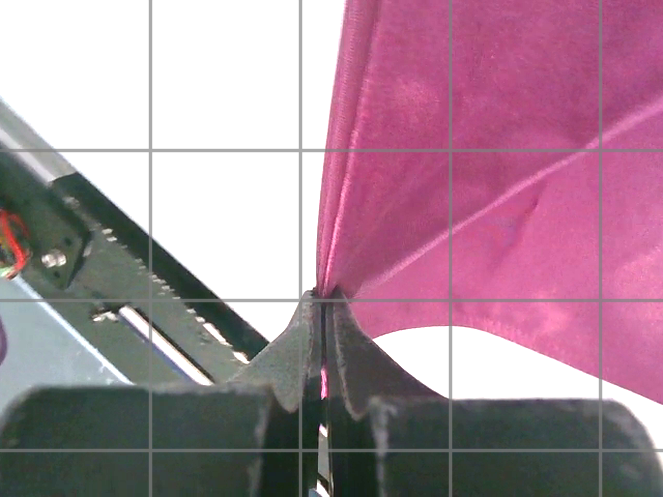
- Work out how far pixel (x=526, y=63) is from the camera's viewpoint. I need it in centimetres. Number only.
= 15.8
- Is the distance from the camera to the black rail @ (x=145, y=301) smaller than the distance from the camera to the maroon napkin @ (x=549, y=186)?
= nope
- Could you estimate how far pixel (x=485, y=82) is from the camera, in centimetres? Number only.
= 16.4
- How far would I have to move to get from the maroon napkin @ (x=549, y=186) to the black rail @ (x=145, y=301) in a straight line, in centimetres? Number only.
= 26.9
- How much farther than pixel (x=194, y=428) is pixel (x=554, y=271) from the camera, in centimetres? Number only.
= 15.9
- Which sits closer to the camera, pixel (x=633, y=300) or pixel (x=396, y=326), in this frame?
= pixel (x=633, y=300)
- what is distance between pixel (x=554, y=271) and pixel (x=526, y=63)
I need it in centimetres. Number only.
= 8.6
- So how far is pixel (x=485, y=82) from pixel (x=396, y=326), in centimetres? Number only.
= 12.4
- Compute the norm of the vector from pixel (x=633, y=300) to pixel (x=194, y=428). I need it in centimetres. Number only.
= 20.1
